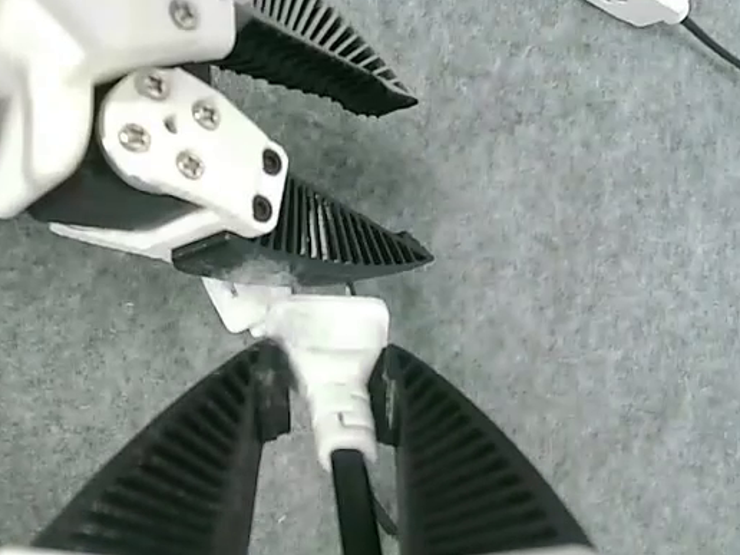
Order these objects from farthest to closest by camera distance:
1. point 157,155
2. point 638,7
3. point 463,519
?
point 638,7 > point 157,155 > point 463,519

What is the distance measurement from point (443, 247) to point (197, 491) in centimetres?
22.1

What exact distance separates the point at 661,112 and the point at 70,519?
1.072 feet

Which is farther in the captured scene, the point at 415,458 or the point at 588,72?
the point at 588,72

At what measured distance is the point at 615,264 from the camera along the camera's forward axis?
330mm

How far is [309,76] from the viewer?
7.60 inches

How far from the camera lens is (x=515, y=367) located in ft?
1.05

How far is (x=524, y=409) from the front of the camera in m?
0.32

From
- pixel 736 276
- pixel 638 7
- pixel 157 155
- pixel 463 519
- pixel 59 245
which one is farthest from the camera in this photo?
pixel 736 276

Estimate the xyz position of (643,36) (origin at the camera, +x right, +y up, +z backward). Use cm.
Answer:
(13.3, 11.8, -31.9)

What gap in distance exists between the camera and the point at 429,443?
0.10 m

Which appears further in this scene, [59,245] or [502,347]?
[502,347]

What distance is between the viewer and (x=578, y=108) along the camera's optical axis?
31.3 cm

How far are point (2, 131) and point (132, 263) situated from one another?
14.8 cm

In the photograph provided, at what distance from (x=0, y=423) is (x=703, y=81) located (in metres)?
0.36

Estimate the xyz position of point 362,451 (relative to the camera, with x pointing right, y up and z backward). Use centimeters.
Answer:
(-0.1, -3.1, -11.7)

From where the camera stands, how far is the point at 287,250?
16.2cm

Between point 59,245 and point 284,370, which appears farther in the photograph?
point 59,245

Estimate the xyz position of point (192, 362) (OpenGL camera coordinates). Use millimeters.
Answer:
(-73, -35, -269)

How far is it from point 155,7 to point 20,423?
198mm

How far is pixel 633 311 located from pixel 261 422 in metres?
0.27

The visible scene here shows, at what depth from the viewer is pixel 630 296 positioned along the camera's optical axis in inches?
13.19

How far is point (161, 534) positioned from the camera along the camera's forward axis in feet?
0.27
